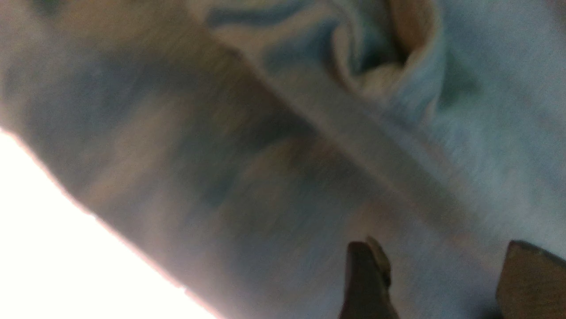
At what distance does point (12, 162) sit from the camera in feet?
0.525

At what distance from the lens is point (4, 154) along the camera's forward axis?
0.523ft

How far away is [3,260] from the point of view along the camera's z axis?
0.170m

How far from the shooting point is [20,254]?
169mm

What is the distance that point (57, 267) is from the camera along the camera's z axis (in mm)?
171

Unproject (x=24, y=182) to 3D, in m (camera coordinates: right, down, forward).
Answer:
(-0.107, 0.006, 0.162)

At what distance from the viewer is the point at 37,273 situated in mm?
172

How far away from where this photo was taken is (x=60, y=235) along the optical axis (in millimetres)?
168

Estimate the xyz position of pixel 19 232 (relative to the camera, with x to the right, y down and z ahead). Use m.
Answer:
(-0.113, 0.027, 0.167)

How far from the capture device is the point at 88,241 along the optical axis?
168mm

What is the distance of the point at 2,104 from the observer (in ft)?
0.504
